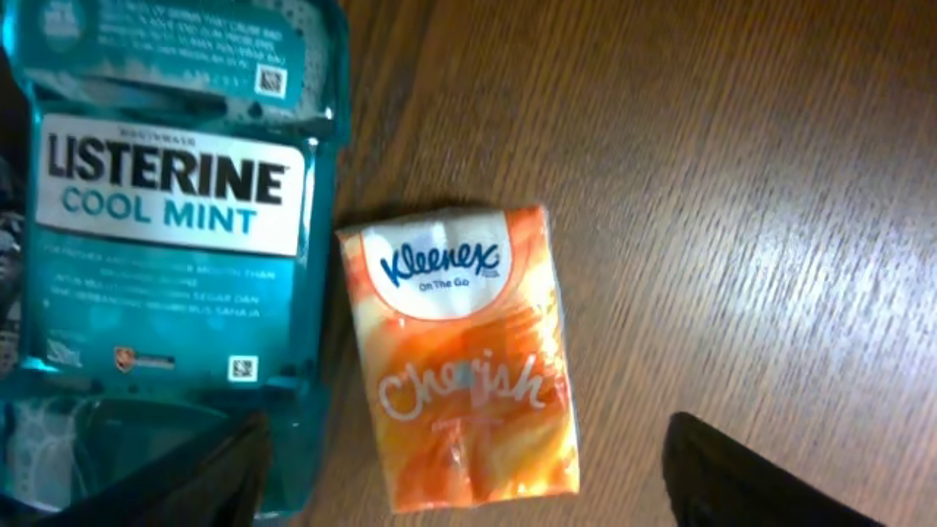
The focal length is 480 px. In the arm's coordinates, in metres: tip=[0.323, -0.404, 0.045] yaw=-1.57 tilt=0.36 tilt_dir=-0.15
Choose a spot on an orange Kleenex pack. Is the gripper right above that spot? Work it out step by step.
Orange Kleenex pack: pixel (454, 290)
Spot straight below the gripper: (458, 396)
Gap right in the picture ≈ -0.001 m
Gap up in the picture ≈ 0.026 m
Picture right, in the arm's axes = (cos(yaw), sin(yaw)) = (cos(-1.57), sin(-1.57)) = (0.001, -1.000)
Picture up, in the arm's axes = (-sin(yaw), cos(yaw)) = (1.000, 0.001)
Move = gap right · picture right + gap up · picture up = -0.001 · (0.001, -1.000) + 0.026 · (1.000, 0.001) = (0.026, 0.001) m
Goal = tip + move = (0.323, -0.404) + (0.026, 0.001) = (0.349, -0.403) m
Length of the move = √(0.026² + 0.001²) = 0.026 m
Lined up (within 0.02 m)? 0.026 ≥ 0.02, so no
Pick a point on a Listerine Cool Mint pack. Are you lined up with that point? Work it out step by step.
Listerine Cool Mint pack: pixel (186, 92)
Spot straight below the gripper: (458, 396)
Gap right in the picture ≈ -0.058 m
Gap up in the picture ≈ 0.069 m
Picture right, in the arm's axes = (cos(yaw), sin(yaw)) = (cos(-1.57), sin(-1.57)) = (0.001, -1.000)
Picture up, in the arm's axes = (-sin(yaw), cos(yaw)) = (1.000, 0.001)
Move = gap right · picture right + gap up · picture up = -0.058 · (0.001, -1.000) + 0.069 · (1.000, 0.001) = (0.069, 0.058) m
Goal = tip + move = (0.323, -0.404) + (0.069, 0.058) = (0.392, -0.346) m
Length of the move = √(0.069² + 0.058²) = 0.090 m
Lined up (within 0.02 m)? 0.090 ≥ 0.02, so no
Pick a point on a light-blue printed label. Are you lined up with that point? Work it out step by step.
Light-blue printed label: pixel (223, 49)
Spot straight below the gripper: (458, 396)
Gap right in the picture ≈ -0.050 m
Gap up in the picture ≈ 0.078 m
Picture right, in the arm's axes = (cos(yaw), sin(yaw)) = (cos(-1.57), sin(-1.57)) = (0.001, -1.000)
Picture up, in the arm's axes = (-sin(yaw), cos(yaw)) = (1.000, 0.001)
Move = gap right · picture right + gap up · picture up = -0.050 · (0.001, -1.000) + 0.078 · (1.000, 0.001) = (0.078, 0.050) m
Goal = tip + move = (0.323, -0.404) + (0.078, 0.050) = (0.401, -0.354) m
Length of the move = √(0.078² + 0.050²) = 0.093 m
Lined up (within 0.02 m)? 0.093 ≥ 0.02, so no
